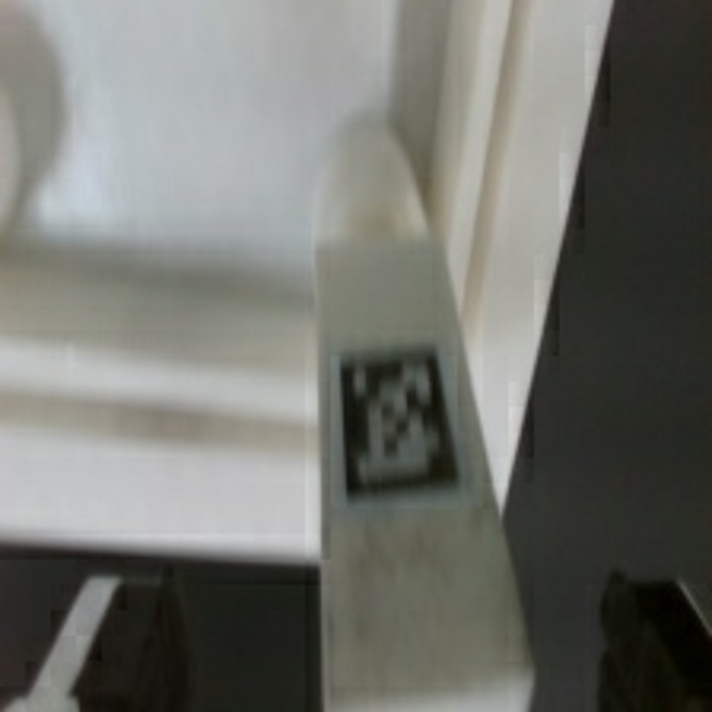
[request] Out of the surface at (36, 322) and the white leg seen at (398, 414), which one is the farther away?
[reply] The surface at (36, 322).
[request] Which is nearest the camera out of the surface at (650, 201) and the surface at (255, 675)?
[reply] The surface at (650, 201).
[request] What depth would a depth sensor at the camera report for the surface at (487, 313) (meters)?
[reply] 0.145 m.
